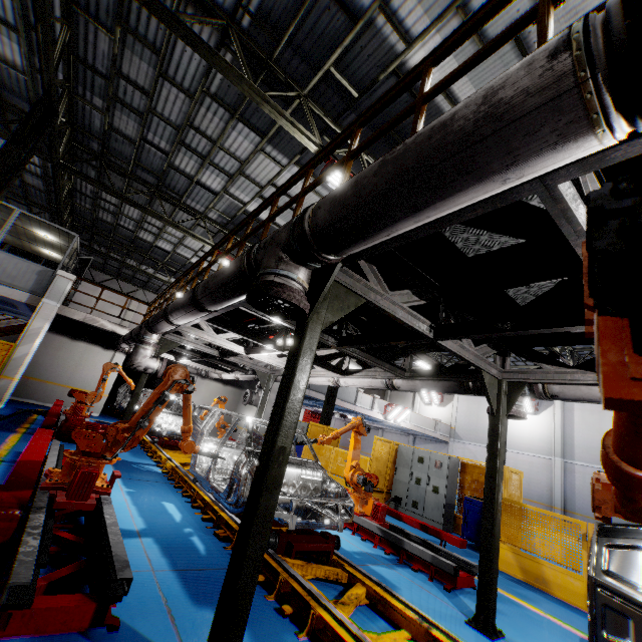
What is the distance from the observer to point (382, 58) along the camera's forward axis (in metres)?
6.55

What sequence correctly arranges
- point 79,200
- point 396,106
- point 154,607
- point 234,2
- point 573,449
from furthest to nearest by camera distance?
point 573,449, point 79,200, point 396,106, point 234,2, point 154,607

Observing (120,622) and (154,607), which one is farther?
(154,607)

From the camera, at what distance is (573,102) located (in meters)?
1.23

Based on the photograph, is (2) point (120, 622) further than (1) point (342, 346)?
No

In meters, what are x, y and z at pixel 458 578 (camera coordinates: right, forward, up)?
(2.31, 5.38, -4.31)

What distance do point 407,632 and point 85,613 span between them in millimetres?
3236

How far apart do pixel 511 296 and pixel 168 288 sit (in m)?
11.2

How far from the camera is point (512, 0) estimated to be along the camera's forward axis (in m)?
2.57

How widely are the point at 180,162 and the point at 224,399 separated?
9.91 m

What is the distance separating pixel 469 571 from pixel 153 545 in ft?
17.1

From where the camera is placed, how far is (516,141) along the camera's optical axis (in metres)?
1.40

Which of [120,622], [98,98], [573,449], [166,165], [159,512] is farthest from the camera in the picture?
[573,449]

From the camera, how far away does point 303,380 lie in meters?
2.91

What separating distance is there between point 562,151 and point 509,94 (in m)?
0.33

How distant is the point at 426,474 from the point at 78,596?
10224mm

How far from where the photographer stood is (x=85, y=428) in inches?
176

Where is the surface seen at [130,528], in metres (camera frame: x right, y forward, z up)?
(-2.71, 4.57, -2.95)

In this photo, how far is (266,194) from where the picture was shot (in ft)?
37.3

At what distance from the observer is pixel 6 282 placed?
12.2 m

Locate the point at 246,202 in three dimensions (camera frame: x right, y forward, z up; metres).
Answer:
(-2.81, 12.06, 4.47)

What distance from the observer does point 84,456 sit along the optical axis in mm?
4473

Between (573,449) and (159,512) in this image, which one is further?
(573,449)
